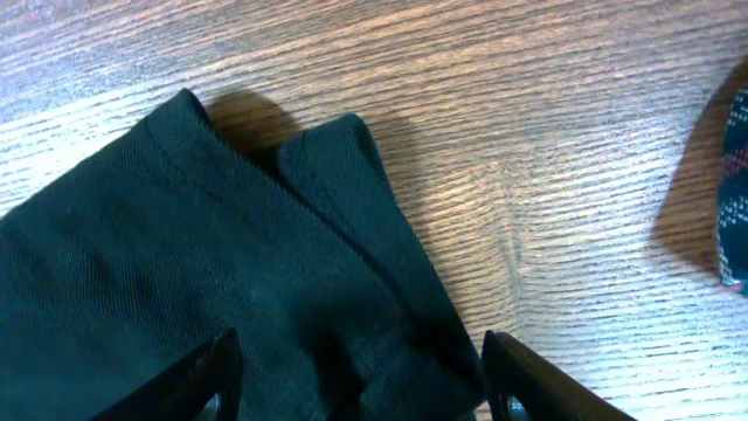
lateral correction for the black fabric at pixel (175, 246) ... Left.
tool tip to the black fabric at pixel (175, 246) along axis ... 0.02 meters.
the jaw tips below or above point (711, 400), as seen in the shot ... Above.
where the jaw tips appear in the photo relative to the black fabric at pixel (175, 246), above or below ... Below.
